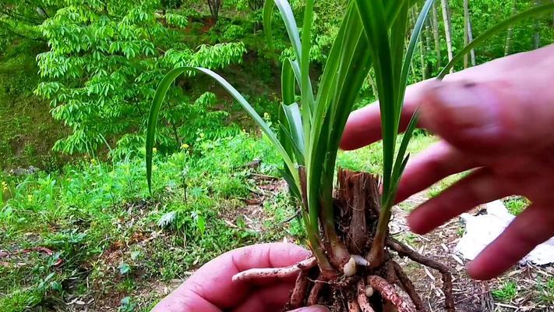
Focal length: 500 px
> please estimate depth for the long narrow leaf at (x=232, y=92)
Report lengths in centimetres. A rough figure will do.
26 cm
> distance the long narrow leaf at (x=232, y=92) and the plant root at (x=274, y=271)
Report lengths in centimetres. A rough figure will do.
10 cm
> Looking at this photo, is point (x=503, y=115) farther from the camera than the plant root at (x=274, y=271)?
nope
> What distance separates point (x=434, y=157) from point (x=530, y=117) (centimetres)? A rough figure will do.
13 cm
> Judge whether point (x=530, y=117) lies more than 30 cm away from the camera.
nope
